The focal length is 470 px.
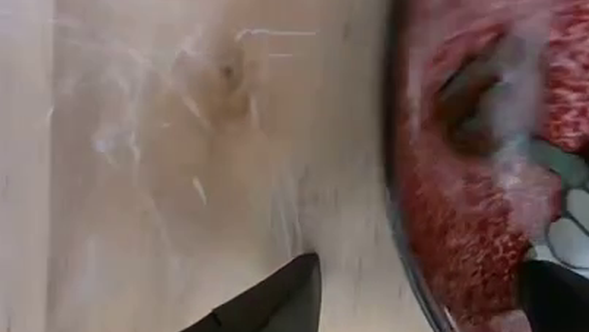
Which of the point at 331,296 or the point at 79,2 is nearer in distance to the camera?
the point at 79,2

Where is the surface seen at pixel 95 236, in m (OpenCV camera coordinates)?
(-0.039, 0.014, 0.101)

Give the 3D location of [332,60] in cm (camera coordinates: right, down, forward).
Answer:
(0.7, -1.9, 8.8)

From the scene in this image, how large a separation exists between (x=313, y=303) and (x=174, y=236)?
3.2 centimetres

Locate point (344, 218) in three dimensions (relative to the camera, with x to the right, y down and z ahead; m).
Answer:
(0.011, 0.011, 0.099)

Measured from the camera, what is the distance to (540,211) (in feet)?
0.301

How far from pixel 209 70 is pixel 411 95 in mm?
37

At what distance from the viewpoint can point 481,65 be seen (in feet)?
0.281

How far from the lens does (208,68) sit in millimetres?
89

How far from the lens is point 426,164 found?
3.63 inches

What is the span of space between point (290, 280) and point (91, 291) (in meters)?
0.045

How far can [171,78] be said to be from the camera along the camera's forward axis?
0.090 metres

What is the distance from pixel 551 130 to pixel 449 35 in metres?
0.028

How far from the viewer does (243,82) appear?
0.293 feet

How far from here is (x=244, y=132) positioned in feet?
0.304

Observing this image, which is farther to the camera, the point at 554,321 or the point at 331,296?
the point at 331,296

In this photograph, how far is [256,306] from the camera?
3.11 inches

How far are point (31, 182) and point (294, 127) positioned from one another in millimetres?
51

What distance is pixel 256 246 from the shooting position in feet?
0.333

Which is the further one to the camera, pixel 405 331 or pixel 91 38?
pixel 405 331
